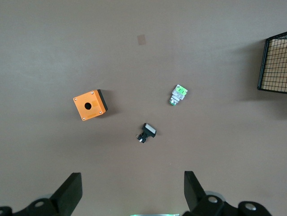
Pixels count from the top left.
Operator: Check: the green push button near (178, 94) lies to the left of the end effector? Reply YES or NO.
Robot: NO
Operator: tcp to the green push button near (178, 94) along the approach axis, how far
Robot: 39.3 cm
